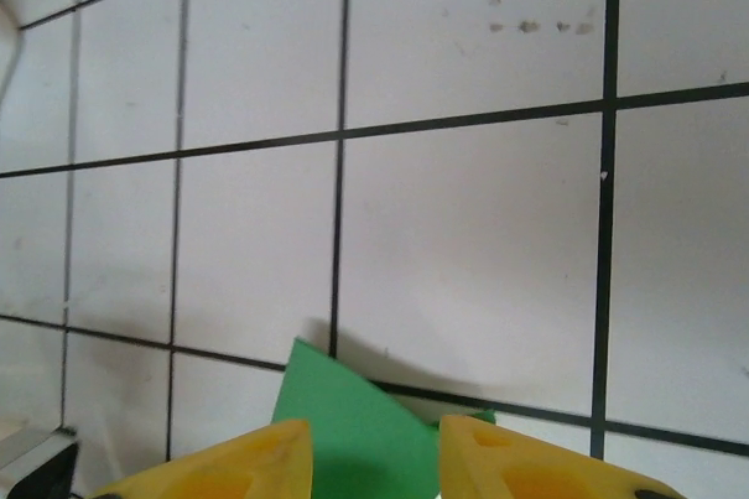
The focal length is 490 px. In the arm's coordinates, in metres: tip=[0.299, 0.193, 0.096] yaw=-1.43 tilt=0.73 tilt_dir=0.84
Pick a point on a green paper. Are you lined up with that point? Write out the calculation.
Green paper: at (375, 452)
Where the gripper would land if lowered vertically: (499, 377)
Error right in the image ≈ -0.042 m
Error up in the image ≈ -0.028 m
Image right, in the arm's axes = (cos(yaw), sin(yaw)) = (cos(-1.43), sin(-1.43)) = (0.140, -0.990)
Image up, in the arm's axes = (-sin(yaw), cos(yaw)) = (0.990, 0.140)
Move = error right × image right + error up × image up = -0.042 × (0.140, -0.990) + (-0.028) × (0.990, 0.140) = (-0.034, 0.038) m
New position = tip + move = (0.299, 0.193) + (-0.034, 0.038) = (0.265, 0.231) m
Length of the move = √((-0.034)² + 0.038²) = 0.051 m
Lined up (within 0.02 m)? 0.051 ≥ 0.02, so no
